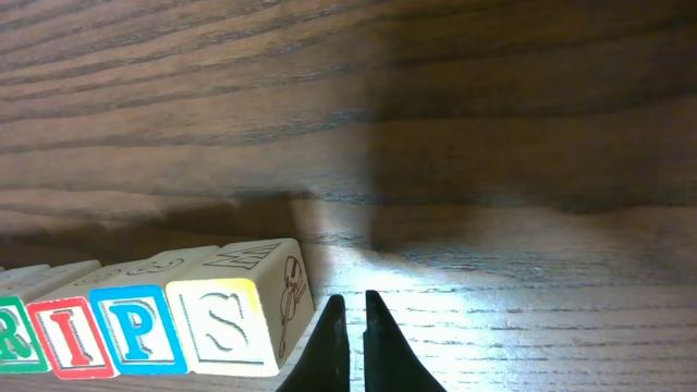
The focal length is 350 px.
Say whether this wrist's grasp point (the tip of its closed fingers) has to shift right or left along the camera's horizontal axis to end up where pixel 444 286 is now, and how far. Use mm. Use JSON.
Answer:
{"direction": "right", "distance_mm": 31}

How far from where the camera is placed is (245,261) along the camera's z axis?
0.343 feet

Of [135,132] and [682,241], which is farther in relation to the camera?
[135,132]

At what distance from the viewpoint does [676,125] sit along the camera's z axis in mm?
84

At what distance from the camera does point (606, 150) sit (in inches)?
3.50

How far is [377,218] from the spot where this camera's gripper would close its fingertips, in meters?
0.033

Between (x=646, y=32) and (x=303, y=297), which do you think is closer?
(x=646, y=32)

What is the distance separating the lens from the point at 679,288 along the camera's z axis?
9.1cm

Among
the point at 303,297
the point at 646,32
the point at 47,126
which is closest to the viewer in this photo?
the point at 646,32

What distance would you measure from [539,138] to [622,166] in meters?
0.021

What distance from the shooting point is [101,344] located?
113 mm

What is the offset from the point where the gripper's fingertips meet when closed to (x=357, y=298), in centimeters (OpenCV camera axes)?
(0.4, 0.0, 2.3)

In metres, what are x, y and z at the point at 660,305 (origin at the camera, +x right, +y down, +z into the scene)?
(0.084, 0.030, 0.094)

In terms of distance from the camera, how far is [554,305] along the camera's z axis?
101 millimetres

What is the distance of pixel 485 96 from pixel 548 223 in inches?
1.54

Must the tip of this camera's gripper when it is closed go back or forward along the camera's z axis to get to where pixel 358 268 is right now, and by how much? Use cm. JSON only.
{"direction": "forward", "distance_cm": 2.0}

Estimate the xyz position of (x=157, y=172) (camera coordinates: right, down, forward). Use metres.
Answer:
(-0.069, -0.008, 0.128)

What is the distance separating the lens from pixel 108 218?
5.51 inches

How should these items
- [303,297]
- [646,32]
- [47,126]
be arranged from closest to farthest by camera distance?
[646,32] < [303,297] < [47,126]

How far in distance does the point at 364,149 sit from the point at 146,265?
86 millimetres

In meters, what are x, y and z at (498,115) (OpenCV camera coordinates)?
(0.041, -0.021, 0.094)

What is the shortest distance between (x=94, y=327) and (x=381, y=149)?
0.107 m

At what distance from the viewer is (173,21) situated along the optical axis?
11.3cm

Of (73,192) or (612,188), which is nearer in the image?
(612,188)

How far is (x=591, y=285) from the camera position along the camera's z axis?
9.7cm

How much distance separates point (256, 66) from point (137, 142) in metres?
0.055

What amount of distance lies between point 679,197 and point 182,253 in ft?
0.491
